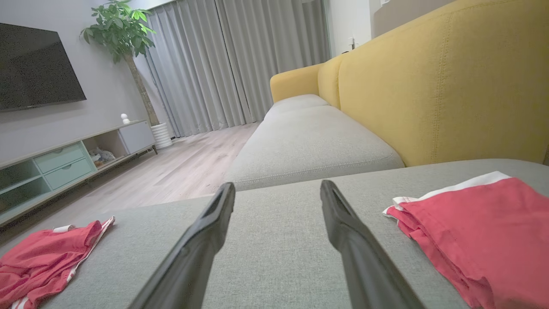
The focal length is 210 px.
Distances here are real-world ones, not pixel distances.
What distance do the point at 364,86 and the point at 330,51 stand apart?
9.411 feet

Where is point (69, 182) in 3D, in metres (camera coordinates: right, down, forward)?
(-1.823, 0.094, 1.819)

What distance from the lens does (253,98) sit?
3.651 metres

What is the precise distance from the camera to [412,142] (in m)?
0.571

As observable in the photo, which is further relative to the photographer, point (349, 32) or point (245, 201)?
point (349, 32)

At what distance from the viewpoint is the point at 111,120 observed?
266.8 cm

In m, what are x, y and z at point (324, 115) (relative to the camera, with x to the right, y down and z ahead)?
(0.267, -0.306, 1.139)

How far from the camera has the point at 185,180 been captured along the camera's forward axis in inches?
69.18

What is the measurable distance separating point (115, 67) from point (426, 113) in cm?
368.9

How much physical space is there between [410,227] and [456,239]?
0.050 m

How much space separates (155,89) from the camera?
11.883ft

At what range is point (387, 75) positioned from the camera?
0.671 metres

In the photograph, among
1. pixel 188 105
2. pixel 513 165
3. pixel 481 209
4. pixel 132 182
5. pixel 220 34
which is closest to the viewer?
pixel 481 209

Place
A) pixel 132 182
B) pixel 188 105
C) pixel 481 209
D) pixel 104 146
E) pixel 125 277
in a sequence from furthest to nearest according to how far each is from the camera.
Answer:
pixel 188 105 → pixel 104 146 → pixel 132 182 → pixel 125 277 → pixel 481 209

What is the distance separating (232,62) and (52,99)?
235.9 cm

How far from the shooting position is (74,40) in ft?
7.510

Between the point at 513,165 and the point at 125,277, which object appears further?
the point at 513,165

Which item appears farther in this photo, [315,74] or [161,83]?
[161,83]

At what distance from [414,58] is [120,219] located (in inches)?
31.41

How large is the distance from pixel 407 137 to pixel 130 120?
3.427m

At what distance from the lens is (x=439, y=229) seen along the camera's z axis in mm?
207

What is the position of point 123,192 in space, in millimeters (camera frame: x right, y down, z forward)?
(-1307, 181, 1809)

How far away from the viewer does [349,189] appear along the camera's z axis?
379mm
